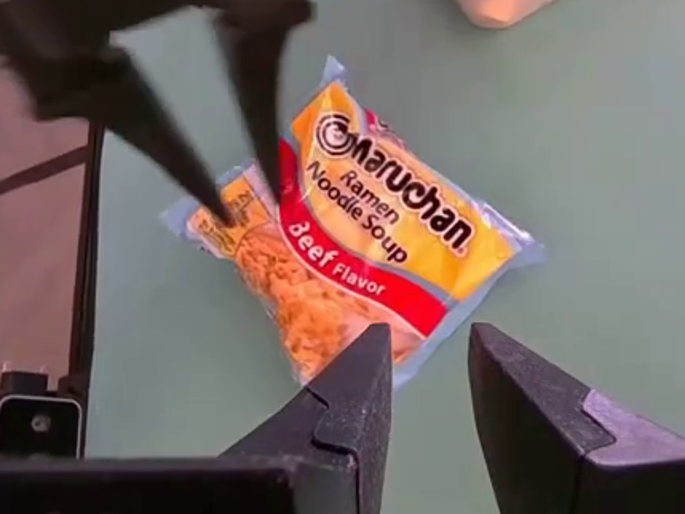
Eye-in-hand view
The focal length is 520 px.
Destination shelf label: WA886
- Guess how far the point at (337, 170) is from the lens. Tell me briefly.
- The estimated depth of the point at (337, 170) from the camera is 24.9 centimetres.
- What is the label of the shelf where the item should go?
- WA886
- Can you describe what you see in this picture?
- A packet of Maruchan beef ramen lies on a grey-green surface, with dark gripper jaws at the bottom and another dark two-fingered gripper reaching in from the upper left.
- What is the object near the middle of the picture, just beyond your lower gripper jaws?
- It is a packet of Maruchan beef flavor ramen noodle soup.
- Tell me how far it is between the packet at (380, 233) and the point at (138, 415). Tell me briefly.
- The packet at (380, 233) and the point at (138, 415) sit about 15.8 centimetres from each other.
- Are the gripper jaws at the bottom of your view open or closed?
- They are open.
